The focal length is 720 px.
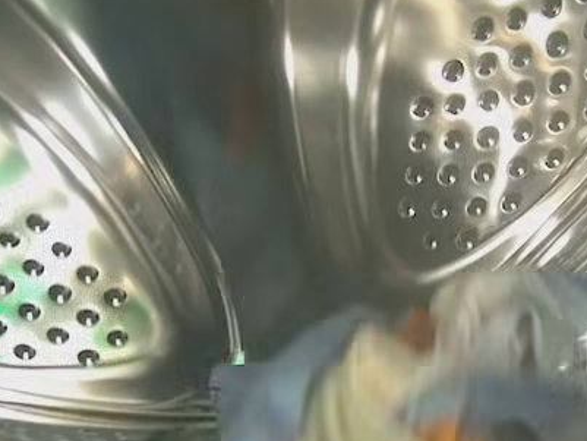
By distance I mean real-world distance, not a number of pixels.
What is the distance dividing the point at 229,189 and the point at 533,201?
0.459 feet

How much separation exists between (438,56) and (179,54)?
0.10m

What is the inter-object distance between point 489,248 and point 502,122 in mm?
61

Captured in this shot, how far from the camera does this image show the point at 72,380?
0.35 m

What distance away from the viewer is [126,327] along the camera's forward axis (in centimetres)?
34.7

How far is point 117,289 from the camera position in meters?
0.34

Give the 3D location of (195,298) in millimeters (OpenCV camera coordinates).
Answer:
(-46, 37, 341)

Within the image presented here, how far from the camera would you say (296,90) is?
284 mm

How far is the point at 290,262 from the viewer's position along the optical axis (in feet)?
1.09

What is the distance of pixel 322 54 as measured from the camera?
0.28 meters

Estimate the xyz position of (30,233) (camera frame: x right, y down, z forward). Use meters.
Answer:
(-0.112, 0.007, 0.318)

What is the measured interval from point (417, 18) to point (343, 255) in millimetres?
109

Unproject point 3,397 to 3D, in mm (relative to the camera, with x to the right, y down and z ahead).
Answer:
(-136, 84, 341)

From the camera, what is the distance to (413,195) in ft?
1.08

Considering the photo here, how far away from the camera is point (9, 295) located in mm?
333

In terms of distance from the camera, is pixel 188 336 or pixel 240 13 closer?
pixel 240 13

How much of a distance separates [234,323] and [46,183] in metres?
0.11

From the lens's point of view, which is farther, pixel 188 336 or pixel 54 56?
pixel 188 336

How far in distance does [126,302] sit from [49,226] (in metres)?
0.05

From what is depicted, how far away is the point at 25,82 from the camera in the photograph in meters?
0.28
